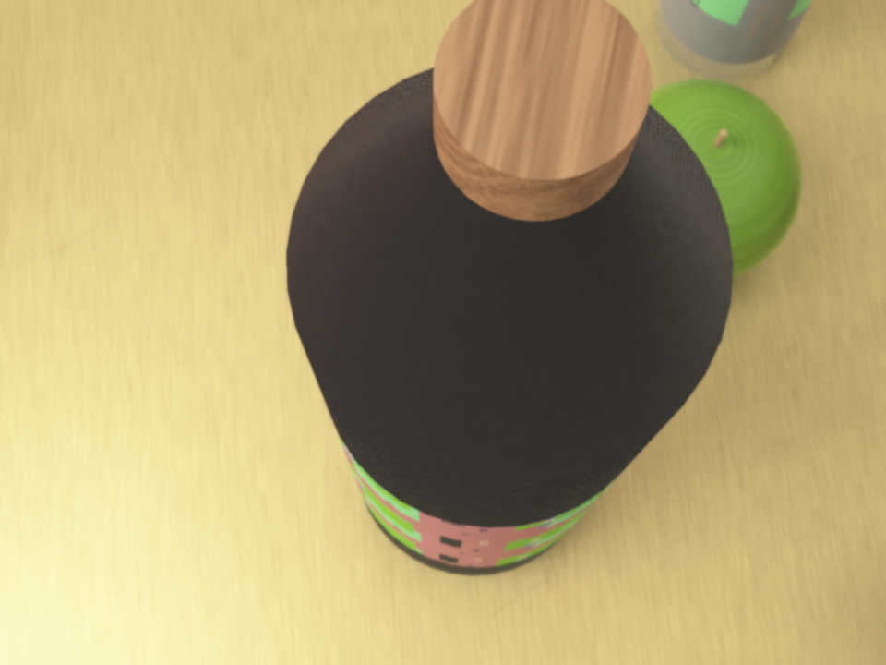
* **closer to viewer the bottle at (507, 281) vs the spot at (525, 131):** spot at (525, 131)
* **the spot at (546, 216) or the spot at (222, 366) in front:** spot at (546, 216)
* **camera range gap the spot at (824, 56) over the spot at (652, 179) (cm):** 31
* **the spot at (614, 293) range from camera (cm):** 21
